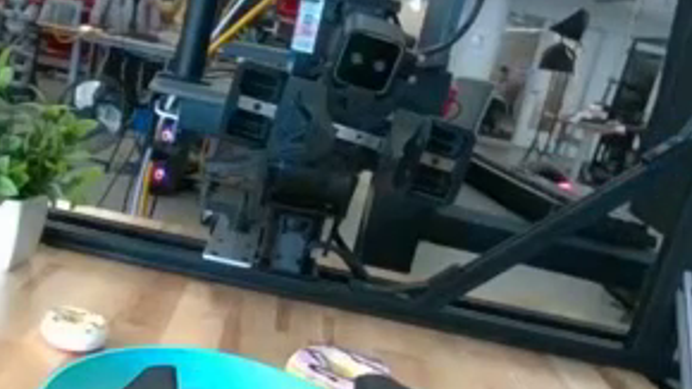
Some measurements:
The distance from the camera to point (36,247) is 28 inches.
Out of point (51,110) and point (666,161), the one further from the camera is point (666,161).
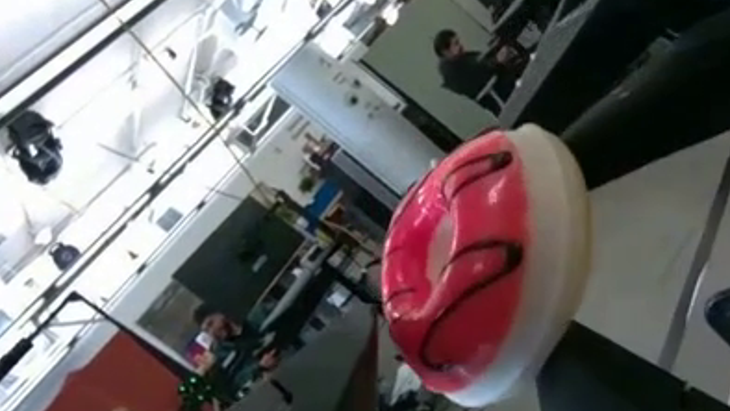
The distance from the camera to point (566,228) is 3 inches.
Out of point (138,215) and point (336,341), the one further from the camera is point (138,215).
